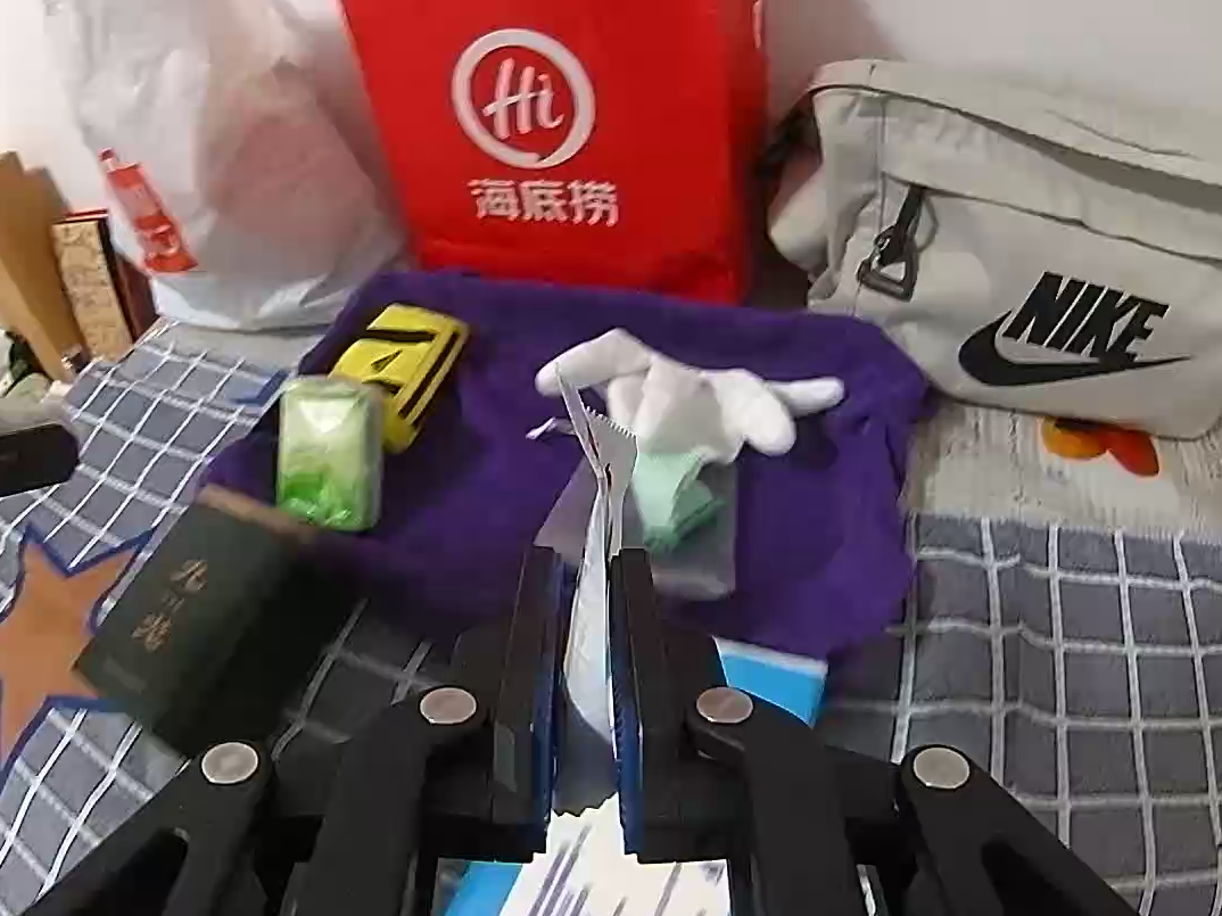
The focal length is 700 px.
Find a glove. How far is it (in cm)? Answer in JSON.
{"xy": [675, 409], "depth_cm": 33.1}
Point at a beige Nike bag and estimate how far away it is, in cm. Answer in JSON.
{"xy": [1055, 254], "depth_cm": 29.2}
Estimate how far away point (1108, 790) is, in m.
0.194
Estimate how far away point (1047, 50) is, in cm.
33.6
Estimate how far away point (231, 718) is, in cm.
24.7
